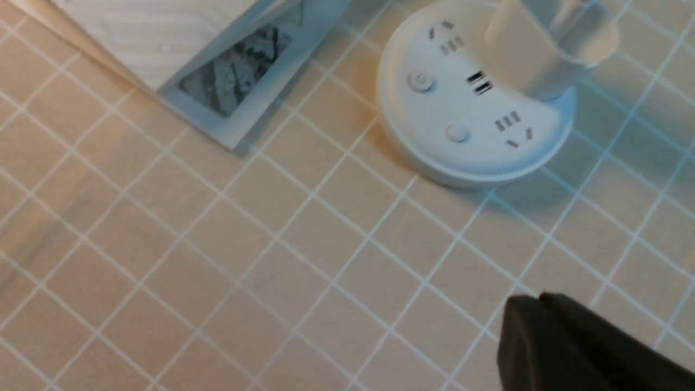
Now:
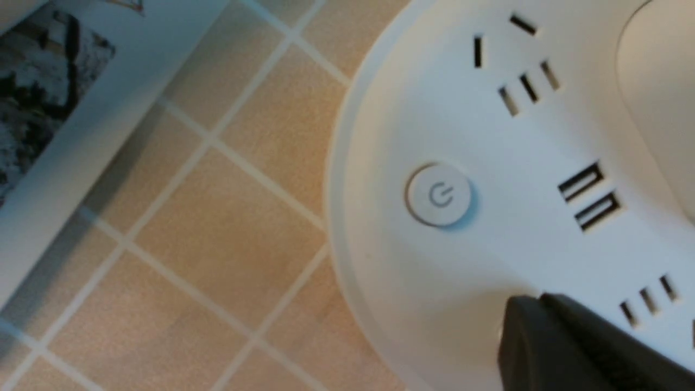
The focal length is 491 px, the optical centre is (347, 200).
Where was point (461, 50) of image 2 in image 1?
[424, 34]
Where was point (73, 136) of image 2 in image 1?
[275, 70]
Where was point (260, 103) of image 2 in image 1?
[348, 60]
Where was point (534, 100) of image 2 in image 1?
[454, 50]
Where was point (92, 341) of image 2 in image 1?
[278, 152]
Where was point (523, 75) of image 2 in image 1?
[449, 41]
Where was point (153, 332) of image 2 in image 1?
[303, 149]
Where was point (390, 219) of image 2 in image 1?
[402, 89]
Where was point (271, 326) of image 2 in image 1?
[351, 149]
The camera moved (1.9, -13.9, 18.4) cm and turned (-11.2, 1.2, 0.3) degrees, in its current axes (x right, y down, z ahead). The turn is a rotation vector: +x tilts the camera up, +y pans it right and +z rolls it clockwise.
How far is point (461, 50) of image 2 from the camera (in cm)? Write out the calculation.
In image 1: (424, 34)
Lens distortion: small
With the camera's turn undone = (424, 34) rotated by (11.2, -1.2, -0.3) degrees = (419, -82)
Parallax in y = -82 - 50 = -132 px
Pixels from centre = -82 - 200 = -282 px
Depth = (focal length · move down - pixels from centre · move ahead) / parallax = (491 · (-13.9) - (-282) · 18.4) / (-132) = (-6824.9 - (-5188.8)) / (-132) = -1636.1 / (-132) = 12.4 cm
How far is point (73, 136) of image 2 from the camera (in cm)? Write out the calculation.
In image 1: (275, 70)
Lens distortion: small
With the camera's turn undone = (275, 70) rotated by (11.2, -1.2, -0.3) degrees = (258, -40)
Parallax in x = 258 - 73 = 185 px
Pixels from centre = 258 - 347 = -89 px
Depth = (focal length · move right - pixels from centre · move ahead) / parallax = (491 · 1.9 - (-89) · 18.4) / 185 = (932.9 - (-1637.6)) / 185 = 2570.5 / 185 = 13.9 cm
